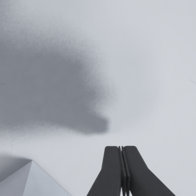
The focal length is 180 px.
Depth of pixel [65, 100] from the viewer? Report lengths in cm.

11.1 centimetres

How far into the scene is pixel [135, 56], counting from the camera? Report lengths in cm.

10.9 centimetres

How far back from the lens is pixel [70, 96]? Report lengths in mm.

111 millimetres

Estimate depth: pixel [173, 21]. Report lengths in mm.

106 millimetres

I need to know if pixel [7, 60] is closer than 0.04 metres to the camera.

no

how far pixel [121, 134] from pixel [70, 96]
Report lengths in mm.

45 millimetres

